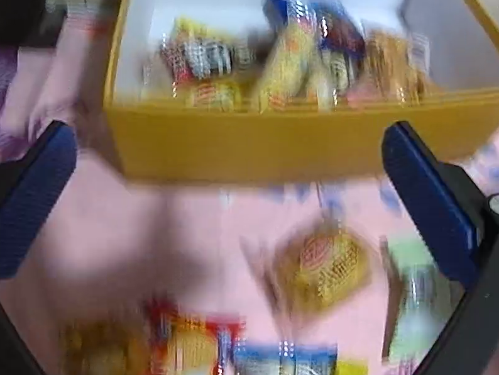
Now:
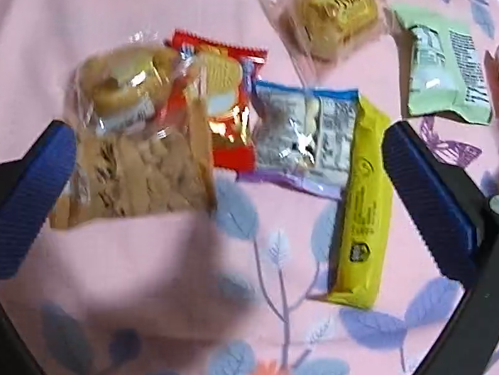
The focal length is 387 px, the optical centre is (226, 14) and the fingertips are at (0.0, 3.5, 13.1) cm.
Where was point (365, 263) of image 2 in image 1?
out of view
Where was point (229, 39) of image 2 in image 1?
[208, 302]
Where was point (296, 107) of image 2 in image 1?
out of view
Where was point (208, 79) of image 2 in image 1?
[185, 358]
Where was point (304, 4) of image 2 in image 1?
[287, 274]
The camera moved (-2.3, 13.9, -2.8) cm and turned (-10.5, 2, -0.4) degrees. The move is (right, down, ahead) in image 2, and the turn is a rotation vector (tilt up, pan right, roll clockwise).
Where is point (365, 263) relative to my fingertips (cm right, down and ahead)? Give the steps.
Same point in image 1: out of view, so can't triangulate
Estimated depth ≈ 16.6 cm
Right of the camera ≈ 7.4 cm
Down from the camera ≈ 13.3 cm
Offset = (right, down, depth) − fingertips = (7.4, 13.3, 16.6) − (0.0, 3.5, 13.1) = (7.4, 9.8, 3.5) cm
Between the fingers? no
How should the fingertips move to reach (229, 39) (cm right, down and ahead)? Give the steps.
Same point in image 1: (208, 302)
Lens distortion: too large to triangulate
Estimated depth ≈ 28.0 cm
Right of the camera = (x − centre x) × depth / focal length = (229 − 226) × 28.0 / 387 = 0.2 cm
Down from the camera = (y − centre y) × depth / focal length = (39 − 14) × 28.0 / 387 = 1.8 cm
Offset = (right, down, depth) − fingertips = (0.2, 1.8, 28.0) − (0.0, 3.5, 13.1) = (0.2, -1.7, 14.9) cm
Between the fingers? no
